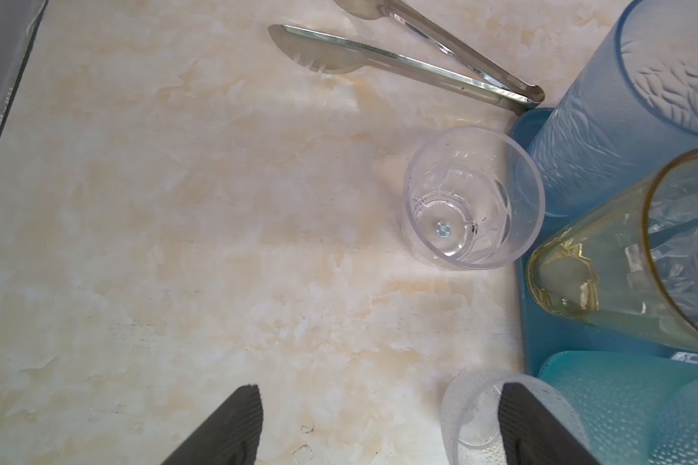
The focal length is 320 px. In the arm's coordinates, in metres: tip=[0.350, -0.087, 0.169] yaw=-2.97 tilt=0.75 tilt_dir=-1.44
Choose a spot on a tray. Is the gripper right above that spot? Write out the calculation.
Tray: pixel (539, 336)
Spot straight below the gripper: (368, 355)
Error right in the image: about 0.133 m
Error up in the image: about 0.011 m
Image right, in the arm's axes = (cos(yaw), sin(yaw)) = (cos(-2.97), sin(-2.97)) = (-0.985, -0.171)
Image up, in the arm's axes = (-sin(yaw), cos(yaw)) = (0.171, -0.985)
Move = error right * image right + error up * image up = 0.133 * (-0.985, -0.171) + 0.011 * (0.171, -0.985) = (-0.129, -0.034) m
Target = tip + move = (0.350, -0.087) + (-0.129, -0.034) = (0.221, -0.121) m
Length of the move = sqrt((-0.129)^2 + (-0.034)^2) = 0.133 m
Lined up (within 0.02 m)? 0.133 >= 0.02, so no
